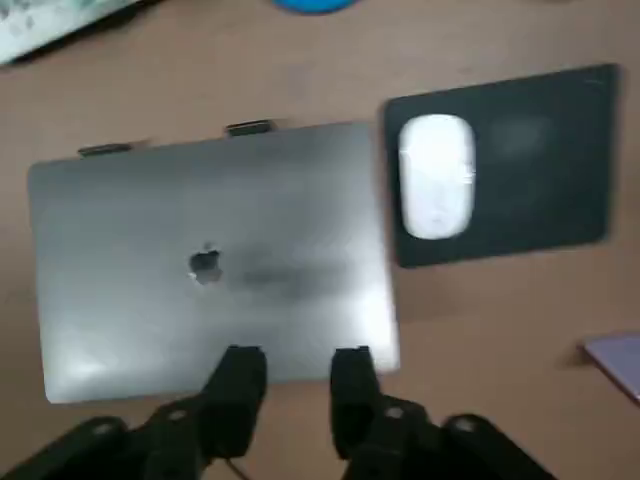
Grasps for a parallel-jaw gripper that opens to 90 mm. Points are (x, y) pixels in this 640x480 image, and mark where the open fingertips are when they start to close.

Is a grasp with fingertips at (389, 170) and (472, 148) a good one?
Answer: Yes

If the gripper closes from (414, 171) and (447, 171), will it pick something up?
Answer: No

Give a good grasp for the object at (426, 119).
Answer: [[388, 182], [474, 173]]

